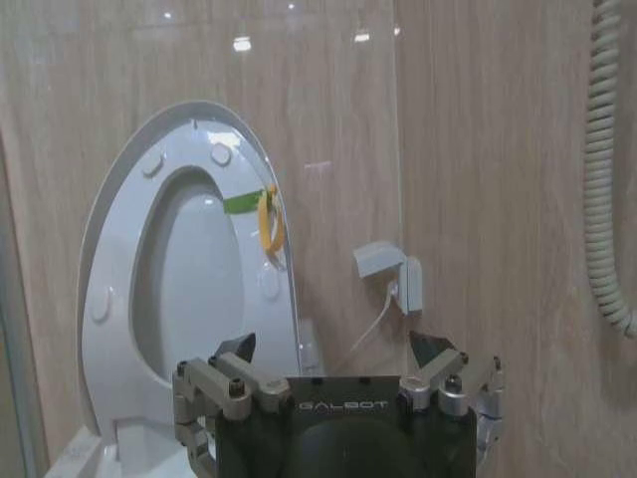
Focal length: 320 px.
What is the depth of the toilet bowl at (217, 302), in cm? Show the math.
Actual span ~ 38.6 cm
Edge pixels: (79, 282), (295, 314)
Span in the image = sqrt((295 - 79)**2 + (314 - 282)**2) = 218 px
Depth = focal length * actual span / span in the image = 320 * 38.6 / 218 = 56.7 cm
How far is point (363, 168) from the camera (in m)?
0.915
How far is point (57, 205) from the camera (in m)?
0.884
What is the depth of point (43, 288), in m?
0.893
